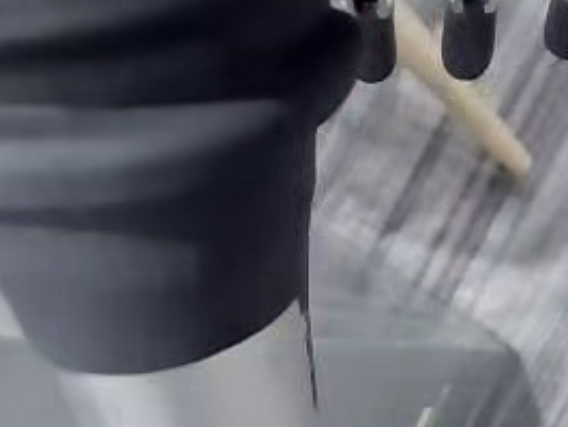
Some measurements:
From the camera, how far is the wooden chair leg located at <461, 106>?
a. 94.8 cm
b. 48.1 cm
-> b.
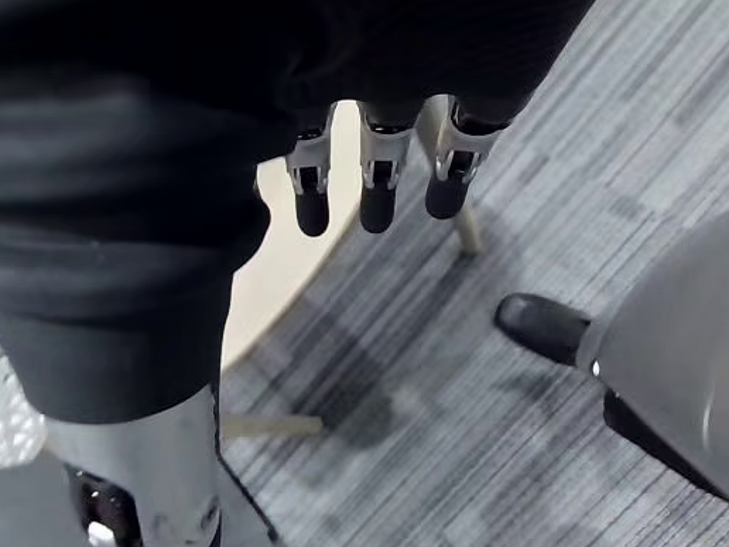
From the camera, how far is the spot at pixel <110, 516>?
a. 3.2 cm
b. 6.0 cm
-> b.
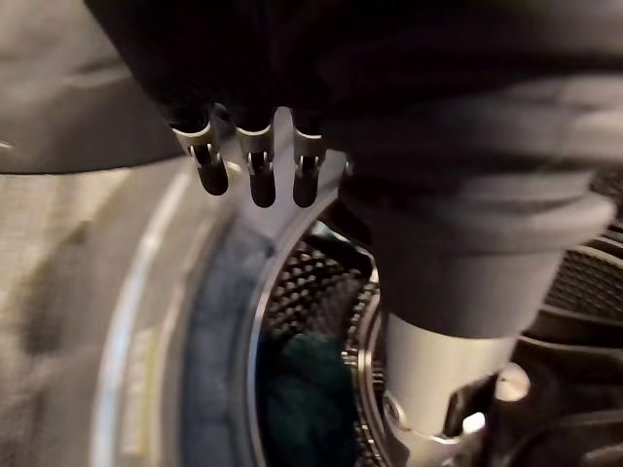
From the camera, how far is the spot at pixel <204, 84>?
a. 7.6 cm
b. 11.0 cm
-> a.
